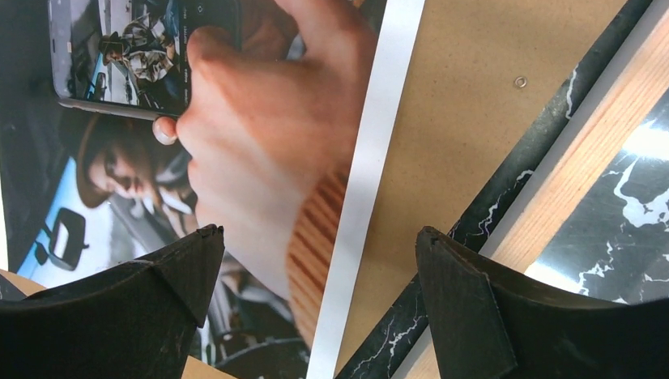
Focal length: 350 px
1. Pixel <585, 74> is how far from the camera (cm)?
14
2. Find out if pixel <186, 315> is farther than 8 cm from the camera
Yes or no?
yes
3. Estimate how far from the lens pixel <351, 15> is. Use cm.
16
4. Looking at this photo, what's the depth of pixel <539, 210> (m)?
0.14
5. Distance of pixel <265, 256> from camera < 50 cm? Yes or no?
yes
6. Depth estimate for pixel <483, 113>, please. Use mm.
151
